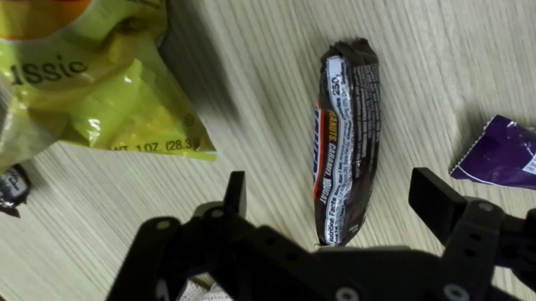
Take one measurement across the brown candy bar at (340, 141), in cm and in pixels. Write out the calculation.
True size ≈ 3.6 cm
Edge pixels: (314, 141), (379, 143)
Size in pixels = √((379 - 314)² + (143 - 141)²) = 65 px
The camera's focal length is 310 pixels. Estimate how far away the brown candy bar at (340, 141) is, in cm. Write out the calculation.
Depth = focal length × true size / size in pixels = 310 × 3.6 / 65 = 17.2 cm
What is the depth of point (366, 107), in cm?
16.1
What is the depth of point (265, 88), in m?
0.188
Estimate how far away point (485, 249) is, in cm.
8.8
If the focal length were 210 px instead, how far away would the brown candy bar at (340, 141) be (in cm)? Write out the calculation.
Depth = focal length × true size / size in pixels = 210 × 3.6 / 65 = 11.6 cm
